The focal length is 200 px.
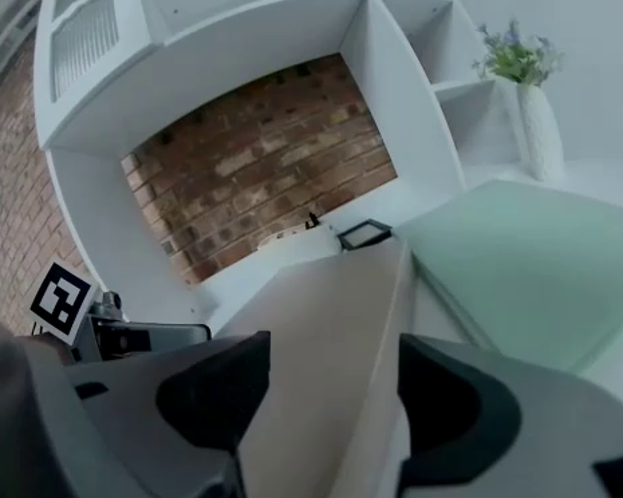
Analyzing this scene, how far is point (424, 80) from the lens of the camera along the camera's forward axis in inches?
10.79

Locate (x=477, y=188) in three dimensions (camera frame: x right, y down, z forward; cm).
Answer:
(31.4, -11.4, 30.2)

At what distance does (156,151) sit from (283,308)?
24.06 inches

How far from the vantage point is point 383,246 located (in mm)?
275

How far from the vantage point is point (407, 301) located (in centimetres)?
20.0

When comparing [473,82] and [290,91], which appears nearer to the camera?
[473,82]

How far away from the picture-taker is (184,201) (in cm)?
54.7

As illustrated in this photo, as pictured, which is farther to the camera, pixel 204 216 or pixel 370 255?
pixel 204 216

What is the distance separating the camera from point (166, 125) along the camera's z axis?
42.6cm

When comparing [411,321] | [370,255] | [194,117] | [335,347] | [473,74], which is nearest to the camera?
[335,347]

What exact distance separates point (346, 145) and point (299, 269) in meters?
0.437

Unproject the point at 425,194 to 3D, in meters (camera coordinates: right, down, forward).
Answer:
(0.294, -0.139, 0.464)

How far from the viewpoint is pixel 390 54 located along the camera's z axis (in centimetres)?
29.5

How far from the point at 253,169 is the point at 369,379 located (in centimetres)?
57.6

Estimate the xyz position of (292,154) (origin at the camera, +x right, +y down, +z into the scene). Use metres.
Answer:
(-0.058, -0.277, 0.560)

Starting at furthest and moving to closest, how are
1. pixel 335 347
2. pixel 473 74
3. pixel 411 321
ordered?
pixel 473 74 > pixel 411 321 > pixel 335 347

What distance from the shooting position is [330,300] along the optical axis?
0.225m

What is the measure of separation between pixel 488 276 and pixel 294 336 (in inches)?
7.62

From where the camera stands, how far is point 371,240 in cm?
41.6

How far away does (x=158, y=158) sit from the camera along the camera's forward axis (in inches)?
19.75

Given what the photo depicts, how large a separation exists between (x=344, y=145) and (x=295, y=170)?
0.573 ft

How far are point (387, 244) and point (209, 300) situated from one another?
514mm
